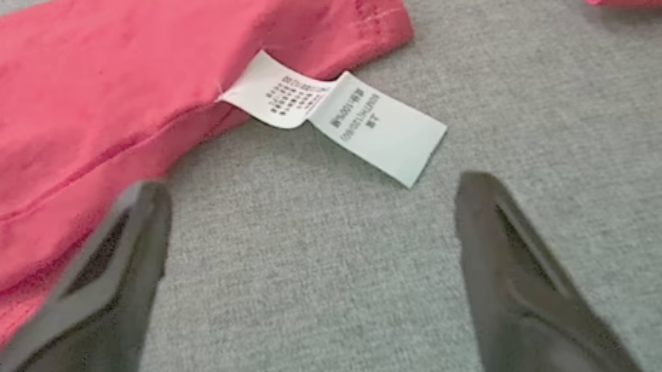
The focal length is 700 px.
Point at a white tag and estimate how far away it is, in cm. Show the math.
Pixel: (354, 113)
Opposite edges: (245, 70), (431, 153)
Size in pixels = sqrt((431 - 245)**2 + (153 - 70)**2) = 204 px
Physical size ~ 6.1 cm
Depth = focal length * physical size / size in pixels = 700 * 6.1 / 204 = 20.9 cm
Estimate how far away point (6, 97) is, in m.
0.223
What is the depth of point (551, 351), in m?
0.077
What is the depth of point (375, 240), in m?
0.178
